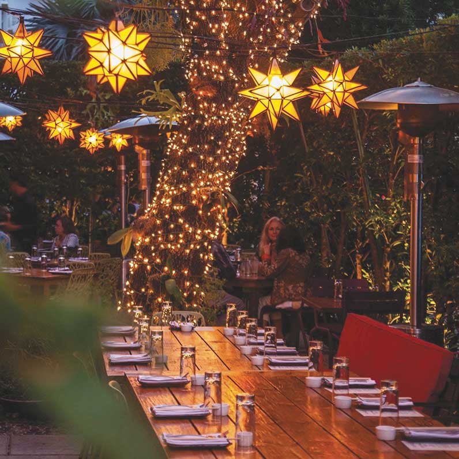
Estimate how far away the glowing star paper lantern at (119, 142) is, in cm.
1168.8
